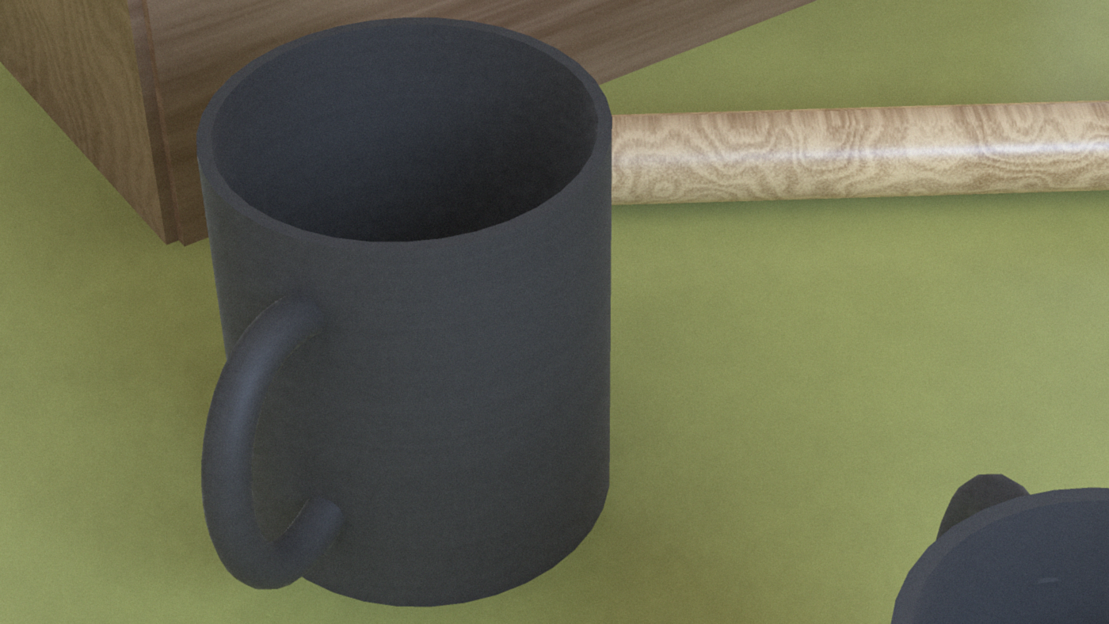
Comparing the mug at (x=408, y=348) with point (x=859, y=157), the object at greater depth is point (x=859, y=157).
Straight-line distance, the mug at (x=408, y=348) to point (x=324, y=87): 8.2 centimetres.
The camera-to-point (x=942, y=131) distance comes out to 57.4 centimetres.
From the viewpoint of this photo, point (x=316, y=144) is 48.6 centimetres away.
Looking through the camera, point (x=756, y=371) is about 53.4 centimetres away.
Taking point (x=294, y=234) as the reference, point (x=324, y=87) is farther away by 6.5 centimetres.
